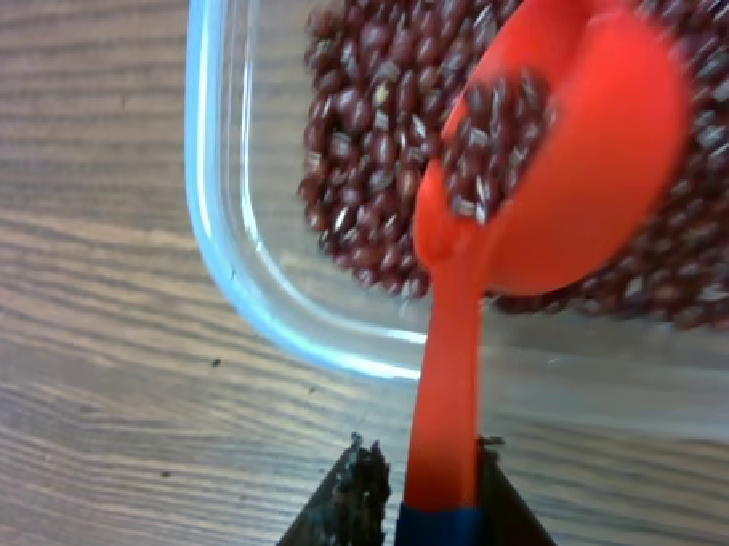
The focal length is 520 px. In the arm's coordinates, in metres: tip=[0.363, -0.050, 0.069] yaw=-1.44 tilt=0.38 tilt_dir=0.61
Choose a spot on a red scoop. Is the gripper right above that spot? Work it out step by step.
Red scoop: at (590, 45)
Going straight down, the gripper lands at: (427, 477)
Gap right in the picture ≈ 0.030 m
Gap up in the picture ≈ 0.088 m
Picture right, in the arm's axes = (cos(yaw), sin(yaw)) = (cos(-1.44), sin(-1.44)) = (0.130, -0.991)
Picture up, in the arm's axes = (-sin(yaw), cos(yaw)) = (0.991, 0.130)
Move = gap right * picture right + gap up * picture up = 0.030 * (0.130, -0.991) + 0.088 * (0.991, 0.130) = (0.091, -0.018) m
Goal = tip + move = (0.363, -0.050) + (0.091, -0.018) = (0.454, -0.068) m
Length of the move = sqrt(0.091^2 + (-0.018)^2) = 0.093 m
Lined up (within 0.02 m)? 0.093 >= 0.02, so no
